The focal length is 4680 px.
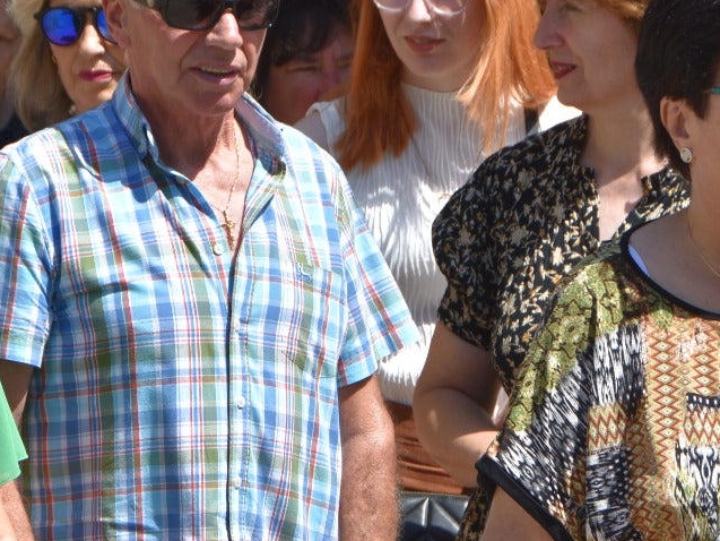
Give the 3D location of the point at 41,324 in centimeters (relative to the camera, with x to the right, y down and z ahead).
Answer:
(-41, 7, 596)

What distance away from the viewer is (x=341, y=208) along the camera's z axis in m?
6.57

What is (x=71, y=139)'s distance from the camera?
245 inches

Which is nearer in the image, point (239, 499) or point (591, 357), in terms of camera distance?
point (591, 357)

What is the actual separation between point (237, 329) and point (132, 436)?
0.66 ft

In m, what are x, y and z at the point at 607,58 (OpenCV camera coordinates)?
(0.35, -0.30, 6.71)

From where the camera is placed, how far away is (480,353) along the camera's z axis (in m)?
6.73

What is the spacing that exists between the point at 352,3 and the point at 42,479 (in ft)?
8.88

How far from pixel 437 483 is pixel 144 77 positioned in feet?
4.68

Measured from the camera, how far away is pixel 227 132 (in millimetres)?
6413

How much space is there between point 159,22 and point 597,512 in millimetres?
1358

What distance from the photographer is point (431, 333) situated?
295 inches

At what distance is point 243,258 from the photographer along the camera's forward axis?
613 centimetres

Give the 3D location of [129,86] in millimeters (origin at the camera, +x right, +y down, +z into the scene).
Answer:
(-311, -248, 6317)

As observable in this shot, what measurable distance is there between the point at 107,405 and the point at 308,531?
367 millimetres

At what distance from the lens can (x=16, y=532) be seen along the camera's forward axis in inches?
224

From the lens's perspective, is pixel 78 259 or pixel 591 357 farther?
pixel 78 259

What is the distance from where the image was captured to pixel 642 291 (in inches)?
203

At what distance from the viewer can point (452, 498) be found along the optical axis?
743 centimetres

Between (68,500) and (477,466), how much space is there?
2.75 feet
